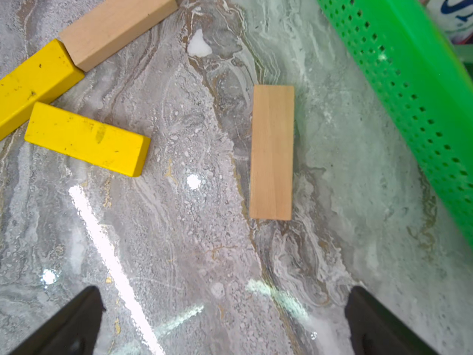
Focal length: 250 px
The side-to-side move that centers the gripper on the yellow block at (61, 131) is 121 mm to the left.
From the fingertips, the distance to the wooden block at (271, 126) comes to 116 mm.
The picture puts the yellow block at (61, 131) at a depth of 190 mm.
